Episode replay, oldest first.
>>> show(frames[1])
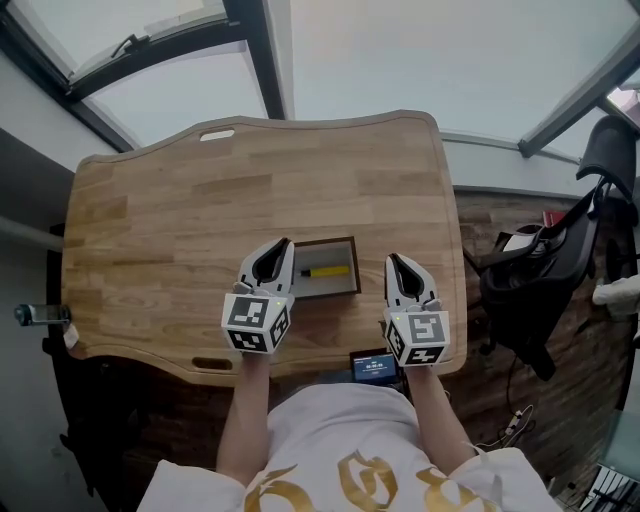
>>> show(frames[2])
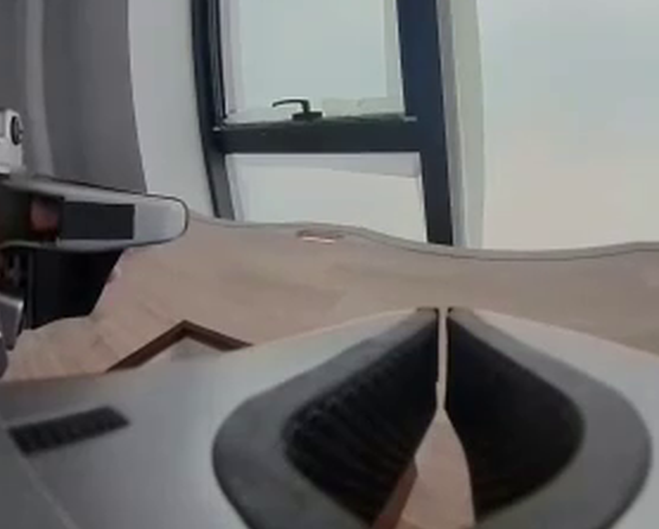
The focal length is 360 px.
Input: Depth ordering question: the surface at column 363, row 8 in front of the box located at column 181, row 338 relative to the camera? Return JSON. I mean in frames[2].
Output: {"value": false}
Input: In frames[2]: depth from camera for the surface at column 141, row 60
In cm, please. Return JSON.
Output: {"value_cm": 108.4}
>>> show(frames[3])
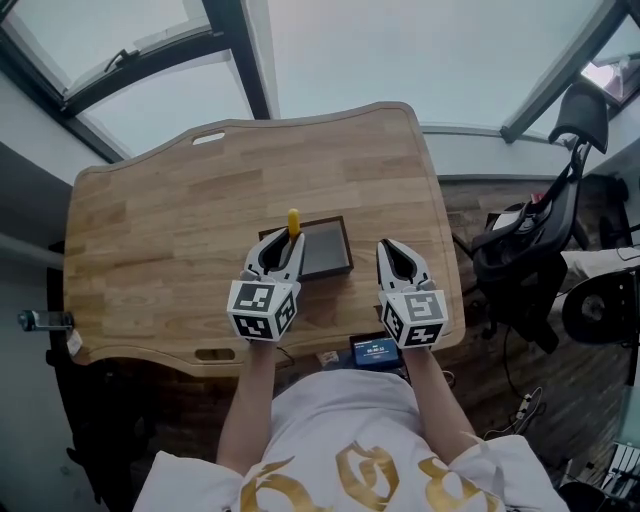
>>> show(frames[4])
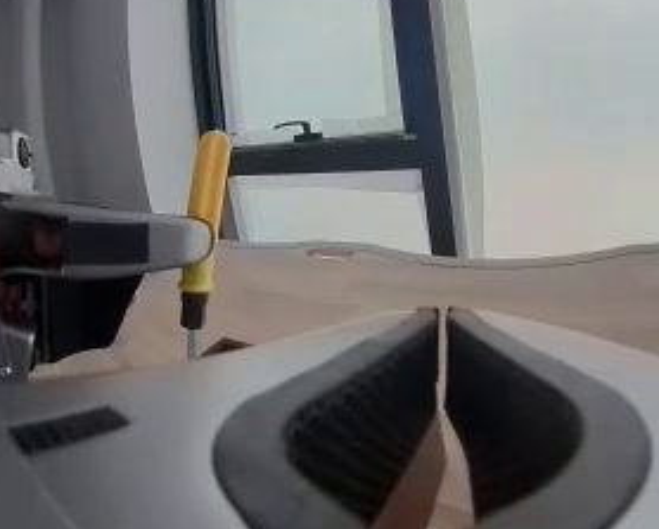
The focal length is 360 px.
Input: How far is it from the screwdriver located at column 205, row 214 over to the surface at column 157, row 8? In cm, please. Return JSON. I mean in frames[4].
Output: {"value_cm": 135.2}
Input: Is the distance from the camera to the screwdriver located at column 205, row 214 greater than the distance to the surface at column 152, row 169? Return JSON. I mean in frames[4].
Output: {"value": false}
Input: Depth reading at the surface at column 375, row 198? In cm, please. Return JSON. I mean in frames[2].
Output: {"value_cm": 110.9}
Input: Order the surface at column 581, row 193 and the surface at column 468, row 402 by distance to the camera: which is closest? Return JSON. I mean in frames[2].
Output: {"value": "surface at column 468, row 402"}
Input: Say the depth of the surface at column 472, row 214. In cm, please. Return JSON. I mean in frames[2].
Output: {"value_cm": 95.5}
